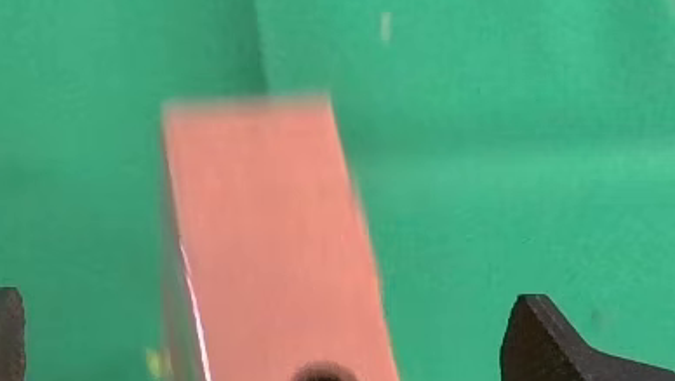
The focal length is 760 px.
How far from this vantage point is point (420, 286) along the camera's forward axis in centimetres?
46.6

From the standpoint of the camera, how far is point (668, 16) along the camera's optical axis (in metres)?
0.597

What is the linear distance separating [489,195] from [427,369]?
0.404 feet

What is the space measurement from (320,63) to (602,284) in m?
0.229

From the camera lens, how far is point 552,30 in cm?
57.8

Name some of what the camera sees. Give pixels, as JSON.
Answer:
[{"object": "box", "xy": [287, 367]}]

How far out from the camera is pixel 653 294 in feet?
1.597

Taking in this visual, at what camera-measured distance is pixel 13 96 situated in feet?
1.612

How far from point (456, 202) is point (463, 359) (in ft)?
0.332

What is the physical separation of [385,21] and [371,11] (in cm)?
1.3

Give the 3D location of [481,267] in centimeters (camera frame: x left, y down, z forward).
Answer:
(-8.5, 4.8, 47.8)

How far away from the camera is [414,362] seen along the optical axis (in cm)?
44.4

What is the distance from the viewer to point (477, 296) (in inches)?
18.44

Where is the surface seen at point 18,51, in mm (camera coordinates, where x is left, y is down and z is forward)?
(220, -97, 508)

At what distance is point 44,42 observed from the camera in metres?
0.513
